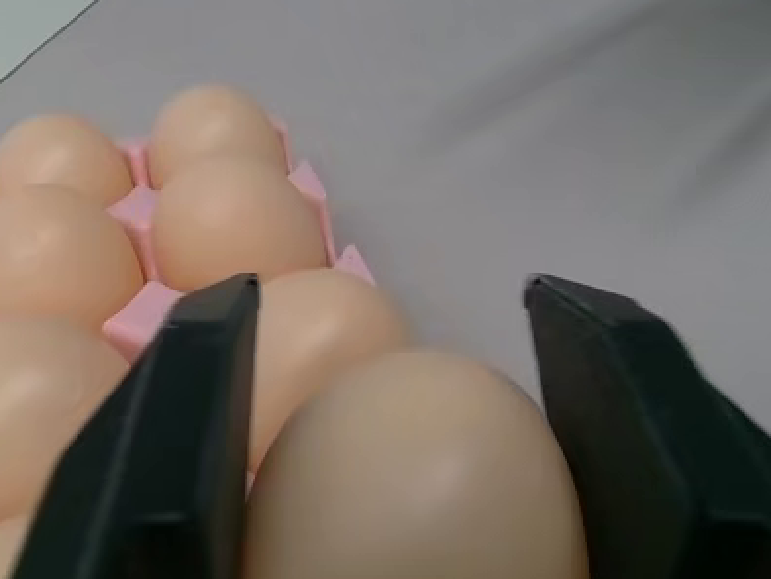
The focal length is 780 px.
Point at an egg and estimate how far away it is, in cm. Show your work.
Pixel: (416, 530)
Edge pixels: (249, 514), (583, 543)
Apparent size = sqrt((583 - 249)^2 + (543 - 514)^2) = 335 px
Physical size ≈ 3.3 cm
Distance = focal length * physical size / apparent size = 780 * 3.3 / 335 = 7.7 cm
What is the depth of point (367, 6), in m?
0.358
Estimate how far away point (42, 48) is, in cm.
35.9
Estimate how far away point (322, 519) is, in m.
0.073
